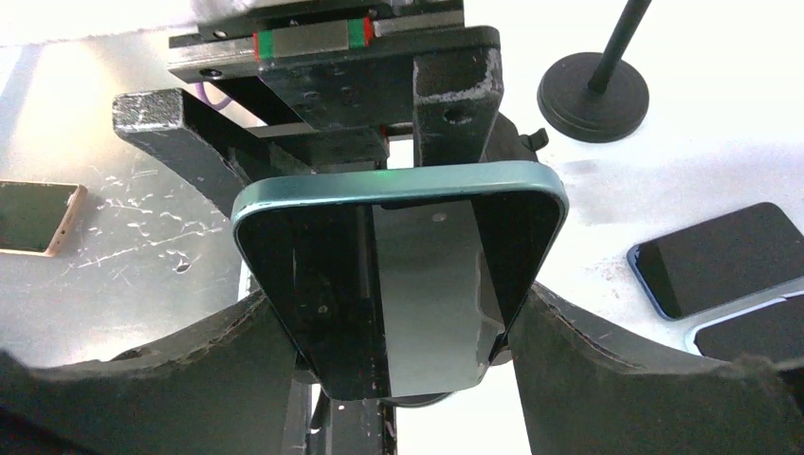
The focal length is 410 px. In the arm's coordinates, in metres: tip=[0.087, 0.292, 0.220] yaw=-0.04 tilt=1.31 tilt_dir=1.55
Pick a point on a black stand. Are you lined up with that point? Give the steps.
Black stand: at (593, 108)
Spot straight below the gripper: (403, 277)
Gap right in the picture ~ 0.178 m
Gap up in the picture ~ 0.236 m
Picture right, in the arm's axes = (cos(yaw), sin(yaw)) = (cos(-0.04), sin(-0.04)) = (0.999, -0.040)
Picture up, in the arm's axes = (-sin(yaw), cos(yaw)) = (0.040, 0.999)
Move = gap right * picture right + gap up * picture up = 0.178 * (0.999, -0.040) + 0.236 * (0.040, 0.999) = (0.187, 0.229) m
New position = tip + move = (0.087, 0.292) + (0.187, 0.229) = (0.274, 0.521) m
Length of the move = sqrt(0.187**2 + 0.229**2) = 0.296 m
Lined up (within 0.02 m)? 0.296 >= 0.02, so no
